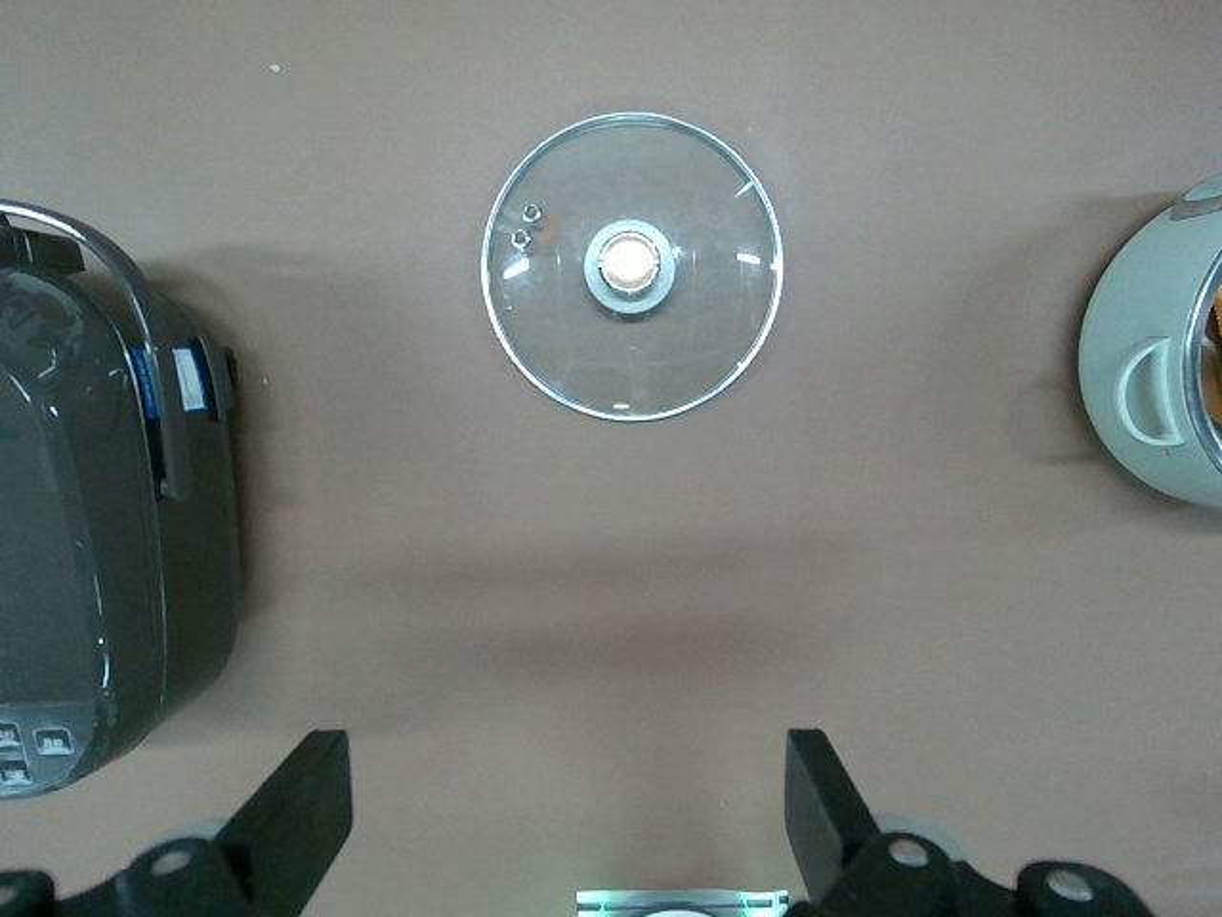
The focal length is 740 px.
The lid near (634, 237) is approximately 23.8 centimeters in width.
